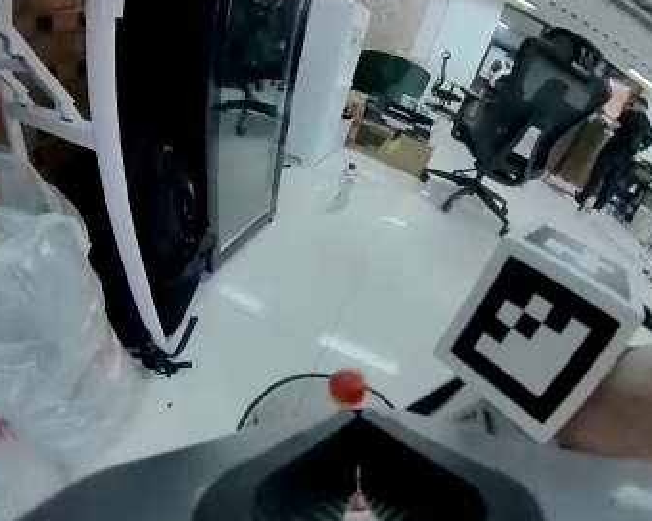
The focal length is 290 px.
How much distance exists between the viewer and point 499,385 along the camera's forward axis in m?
0.099

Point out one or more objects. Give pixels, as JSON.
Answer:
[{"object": "black glass-door fridge", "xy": [229, 37]}, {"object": "red cap", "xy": [348, 387]}]

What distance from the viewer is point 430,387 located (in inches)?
27.88

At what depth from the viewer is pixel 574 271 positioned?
8.5 cm

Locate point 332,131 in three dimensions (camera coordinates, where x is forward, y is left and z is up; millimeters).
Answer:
(1587, -32, 741)

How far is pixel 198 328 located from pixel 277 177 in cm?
56.5

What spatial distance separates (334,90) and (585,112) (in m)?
1.224

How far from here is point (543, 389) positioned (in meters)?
0.086

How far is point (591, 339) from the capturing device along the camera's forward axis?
7.7cm

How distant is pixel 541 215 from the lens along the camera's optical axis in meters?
2.087

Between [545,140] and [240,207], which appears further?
[545,140]

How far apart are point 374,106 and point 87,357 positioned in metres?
1.939

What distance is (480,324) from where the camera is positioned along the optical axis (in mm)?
108

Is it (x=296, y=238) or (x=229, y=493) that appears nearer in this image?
(x=229, y=493)

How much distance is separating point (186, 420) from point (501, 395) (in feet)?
2.023

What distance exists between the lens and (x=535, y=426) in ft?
0.280

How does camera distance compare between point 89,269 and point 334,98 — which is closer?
point 89,269

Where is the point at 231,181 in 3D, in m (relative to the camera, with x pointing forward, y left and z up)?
(0.730, 0.247, 0.207)
